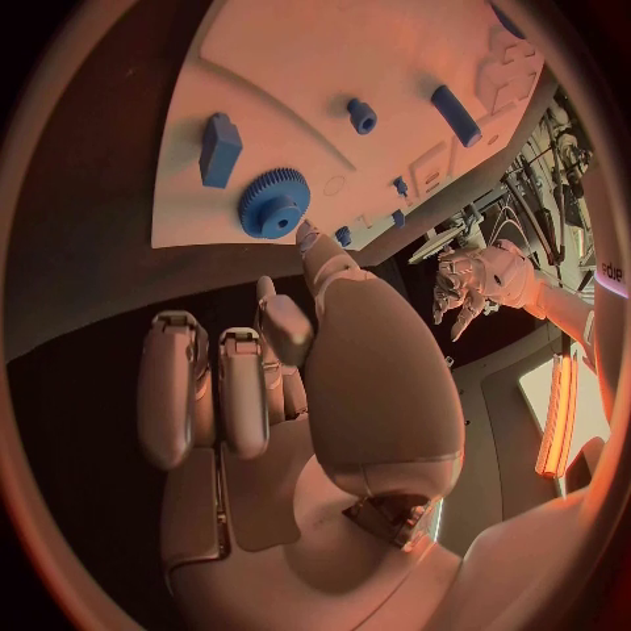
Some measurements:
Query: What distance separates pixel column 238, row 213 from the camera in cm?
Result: 13.1 cm
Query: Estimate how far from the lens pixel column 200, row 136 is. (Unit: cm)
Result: 6.3 cm
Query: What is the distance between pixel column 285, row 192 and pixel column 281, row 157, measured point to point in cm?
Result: 2.2 cm
